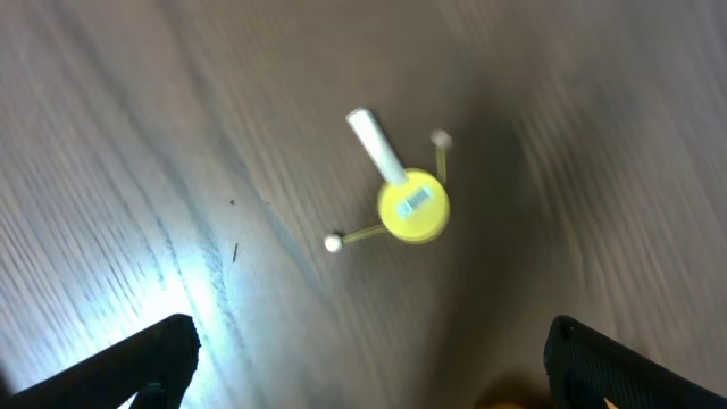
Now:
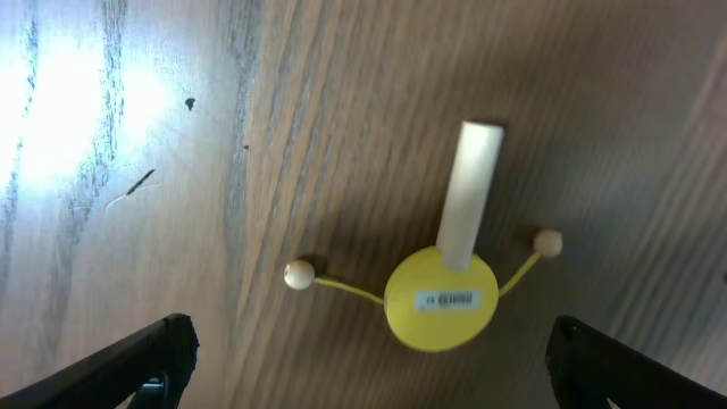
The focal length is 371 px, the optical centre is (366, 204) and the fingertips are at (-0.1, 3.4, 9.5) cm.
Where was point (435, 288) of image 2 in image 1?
[402, 200]
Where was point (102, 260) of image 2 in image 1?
[243, 302]
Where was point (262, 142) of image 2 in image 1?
[273, 196]
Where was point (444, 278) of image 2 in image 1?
[402, 191]
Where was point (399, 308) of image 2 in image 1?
[394, 222]
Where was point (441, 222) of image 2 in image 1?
[378, 168]
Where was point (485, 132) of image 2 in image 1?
[361, 114]
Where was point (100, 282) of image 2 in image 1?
[249, 315]
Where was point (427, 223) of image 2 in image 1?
[374, 177]
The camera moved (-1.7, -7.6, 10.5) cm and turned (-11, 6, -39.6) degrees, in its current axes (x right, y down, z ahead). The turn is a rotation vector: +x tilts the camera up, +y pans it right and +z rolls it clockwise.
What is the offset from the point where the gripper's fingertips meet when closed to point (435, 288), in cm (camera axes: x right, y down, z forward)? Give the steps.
Same point in image 1: (402, 200)
Lens distortion: small
Corrected for the turn = (402, 200) rotated by (11, -6, 39.6) degrees = (384, 145)
Parallax in y = 145 − 288 = -143 px
Pixels from centre = 145 − 204 = -59 px
Depth = (focal length × move down − pixels from centre × move ahead) / parallax = (371 × (-7.6) − (-59) × 10.5) / (-143) = (-2819.6 − (-619.5)) / (-143) = -2200.1 / (-143) = 15.4 cm
Right of the camera = (x − centre x) × depth / focal length = (435 − 366) × 15.4 / 371 = 2.9 cm
Down from the camera = (y − centre y) × depth / focal length = (288 − 204) × 15.4 / 371 = 3.5 cm
From the fingertips = (right, down, depth) − fingertips = (2.9, 3.5, 15.4) − (-0.1, 3.4, 9.5) = (3.0, 0.1, 5.9) cm
Between the fingers? no
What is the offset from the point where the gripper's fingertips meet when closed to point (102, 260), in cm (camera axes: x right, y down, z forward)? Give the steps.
Same point in image 1: (243, 302)
Lens distortion: small
Corrected for the turn = (243, 302) rotated by (11, -6, 39.6) degrees = (190, 120)
Parallax in y = 120 − 260 = -140 px
Pixels from centre = 120 − 204 = -84 px
Depth = (focal length × move down − pixels from centre × move ahead) / parallax = (371 × (-7.6) − (-84) × 10.5) / (-140) = (-2819.6 − (-882)) / (-140) = -1937.6 / (-140) = 13.8 cm
Right of the camera = (x − centre x) × depth / focal length = (102 − 366) × 13.8 / 371 = -9.8 cm
Down from the camera = (y − centre y) × depth / focal length = (260 − 204) × 13.8 / 371 = 2.1 cm
From the fingertips = (right, down, depth) − fingertips = (-9.8, 2.1, 13.8) − (-0.1, 3.4, 9.5) = (-9.7, -1.3, 4.3) cm
Between the fingers? no
